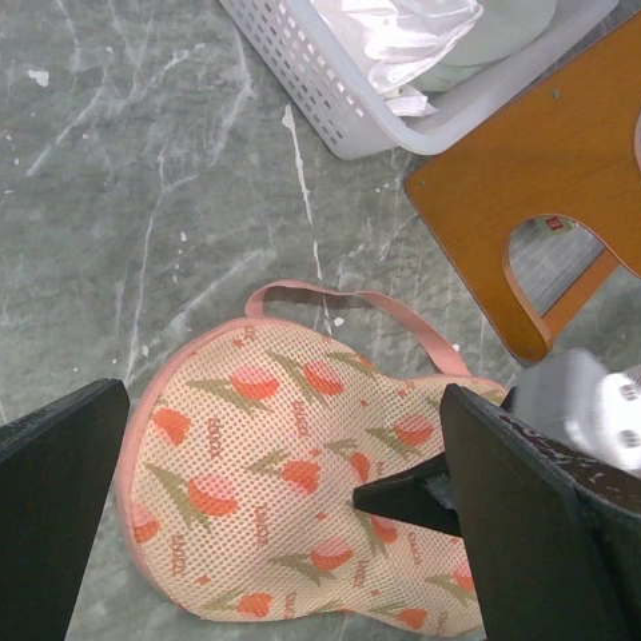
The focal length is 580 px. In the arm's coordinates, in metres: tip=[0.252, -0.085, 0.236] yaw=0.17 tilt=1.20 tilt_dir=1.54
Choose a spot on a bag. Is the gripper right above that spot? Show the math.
Bag: at (273, 423)
Going straight down, the gripper lands at: (138, 437)
Error right in the picture ~ 0.078 m
Error up in the picture ~ 0.011 m
Picture right, in the arm's axes = (cos(yaw), sin(yaw)) = (cos(0.17), sin(0.17)) = (0.986, 0.169)
Picture up, in the arm's axes = (-sin(yaw), cos(yaw)) = (-0.169, 0.986)
Move = error right * picture right + error up * picture up = 0.078 * (0.986, 0.169) + 0.011 * (-0.169, 0.986) = (0.075, 0.024) m
Target = tip + move = (0.252, -0.085) + (0.075, 0.024) = (0.327, -0.061) m
Distance to move = sqrt(0.075**2 + 0.024**2) = 0.079 m
Lined up (within 0.02 m)? 0.079 >= 0.02, so no
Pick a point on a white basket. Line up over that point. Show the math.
White basket: at (270, 26)
Going straight down, the gripper lands at: (138, 437)
Error right in the picture ~ 0.065 m
Error up in the picture ~ 0.285 m
Picture right, in the arm's axes = (cos(yaw), sin(yaw)) = (cos(0.17), sin(0.17)) = (0.986, 0.169)
Picture up, in the arm's axes = (-sin(yaw), cos(yaw)) = (-0.169, 0.986)
Move = error right * picture right + error up * picture up = 0.065 * (0.986, 0.169) + 0.285 * (-0.169, 0.986) = (0.016, 0.292) m
Target = tip + move = (0.252, -0.085) + (0.016, 0.292) = (0.268, 0.207) m
Distance to move = sqrt(0.016**2 + 0.292**2) = 0.292 m
Lined up before moving (within 0.02 m)? 0.292 >= 0.02, so no
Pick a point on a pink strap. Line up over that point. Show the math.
Pink strap: at (446, 359)
Going straight down, the gripper lands at: (138, 437)
Error right in the picture ~ 0.247 m
Error up in the picture ~ 0.074 m
Picture right, in the arm's axes = (cos(yaw), sin(yaw)) = (cos(0.17), sin(0.17)) = (0.986, 0.169)
Picture up, in the arm's axes = (-sin(yaw), cos(yaw)) = (-0.169, 0.986)
Move = error right * picture right + error up * picture up = 0.247 * (0.986, 0.169) + 0.074 * (-0.169, 0.986) = (0.231, 0.115) m
Target = tip + move = (0.252, -0.085) + (0.231, 0.115) = (0.483, 0.030) m
Distance to move = sqrt(0.231**2 + 0.115**2) = 0.258 m
Lined up before moving (within 0.02 m)? 0.258 >= 0.02, so no
